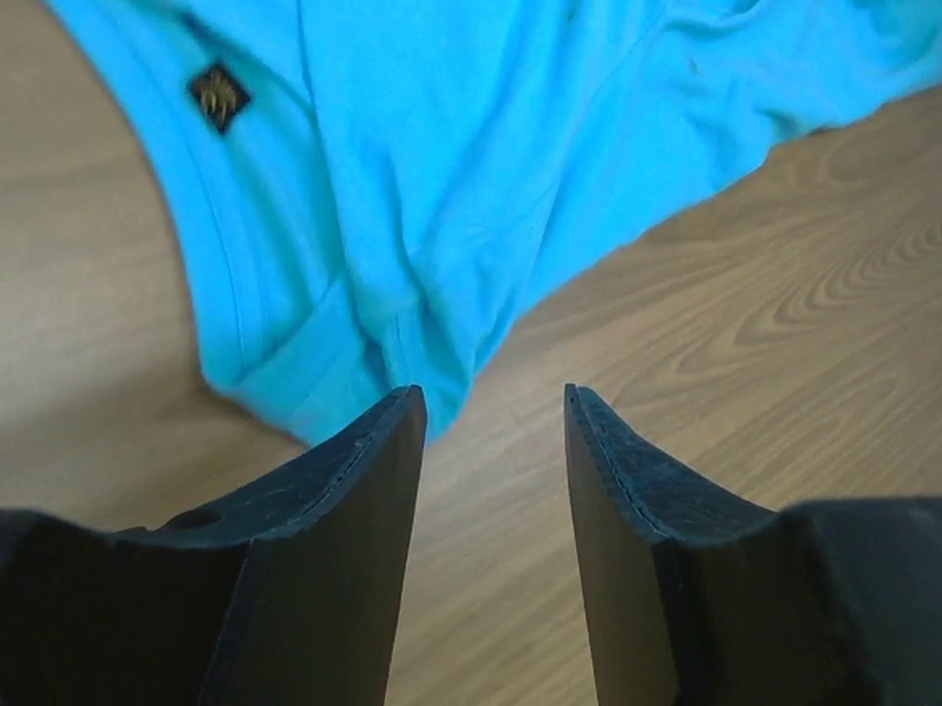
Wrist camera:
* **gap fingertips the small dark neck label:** 14 centimetres.
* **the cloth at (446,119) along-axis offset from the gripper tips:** 13 centimetres.
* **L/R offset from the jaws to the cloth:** 2 centimetres to the left.
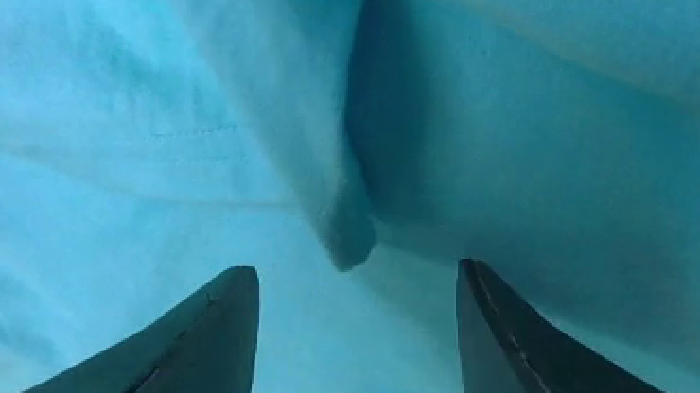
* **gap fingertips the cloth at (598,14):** 7 centimetres.
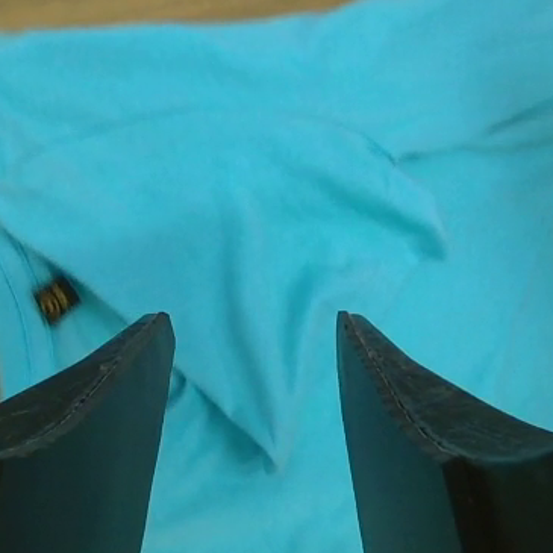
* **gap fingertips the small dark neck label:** 13 centimetres.
